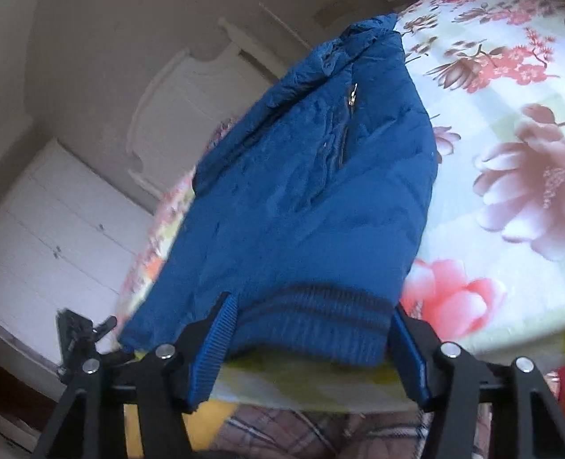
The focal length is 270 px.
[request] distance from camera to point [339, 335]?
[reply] about 9.6 cm
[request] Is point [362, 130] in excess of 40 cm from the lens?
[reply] no
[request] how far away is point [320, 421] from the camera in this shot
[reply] about 33.2 cm
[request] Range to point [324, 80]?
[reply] about 34.6 cm
